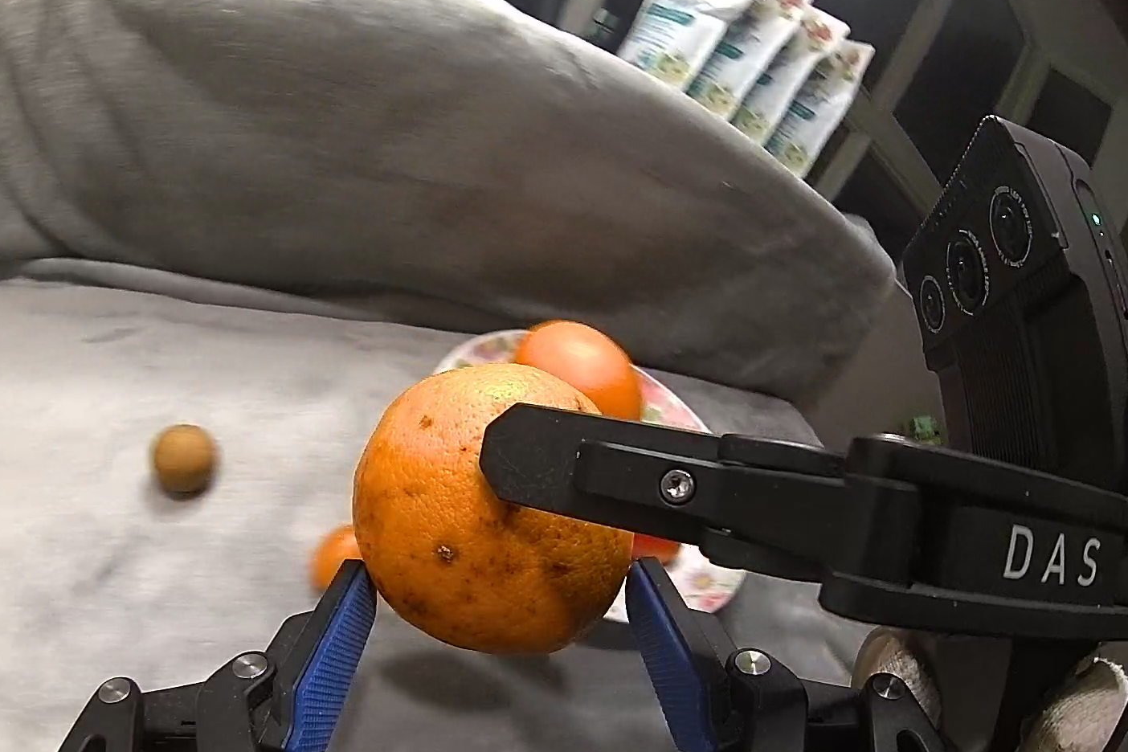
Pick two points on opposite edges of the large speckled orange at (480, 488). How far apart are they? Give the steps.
Physical span ≈ 7.0 cm
Edges: (449, 370), (525, 655)
Span in pixels = √((525 - 449)² + (655 - 370)²) = 295 px
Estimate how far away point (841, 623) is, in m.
0.26
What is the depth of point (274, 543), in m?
0.17
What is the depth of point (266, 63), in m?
0.16
